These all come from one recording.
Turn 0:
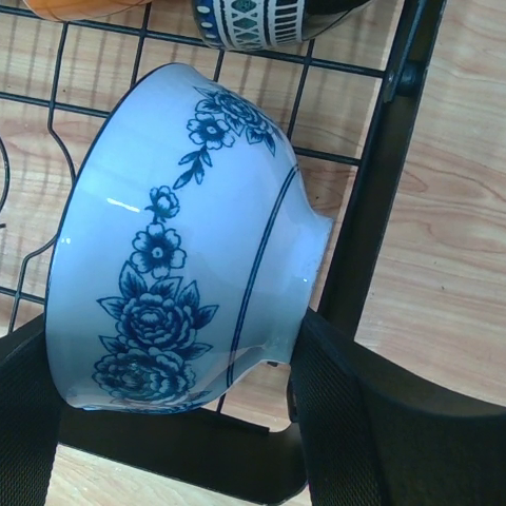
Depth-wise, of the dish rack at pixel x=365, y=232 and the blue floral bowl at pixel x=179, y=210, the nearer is the blue floral bowl.
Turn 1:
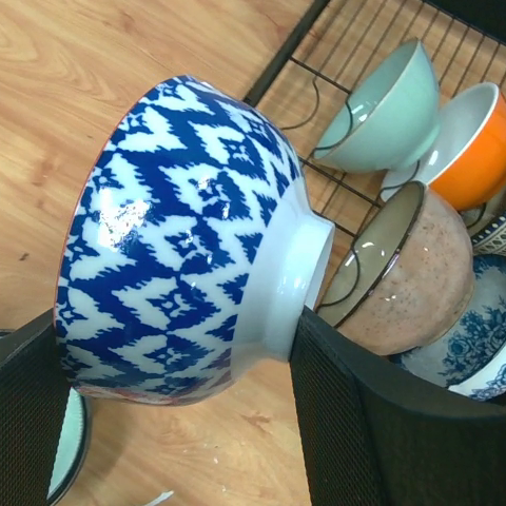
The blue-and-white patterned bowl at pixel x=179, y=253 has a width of 6.7 cm.
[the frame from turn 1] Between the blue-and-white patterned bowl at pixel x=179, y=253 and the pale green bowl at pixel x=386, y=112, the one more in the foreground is the blue-and-white patterned bowl.
